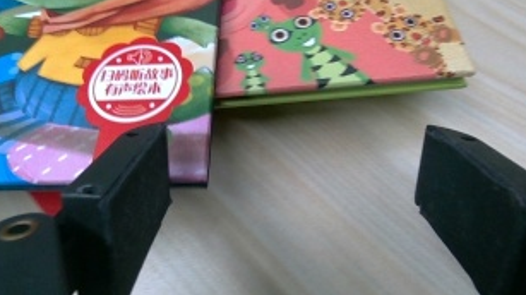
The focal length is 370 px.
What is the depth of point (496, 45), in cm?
16.7
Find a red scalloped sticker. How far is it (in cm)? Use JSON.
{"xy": [134, 88], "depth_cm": 10.6}
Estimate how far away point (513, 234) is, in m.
0.064
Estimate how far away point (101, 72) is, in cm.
11.1
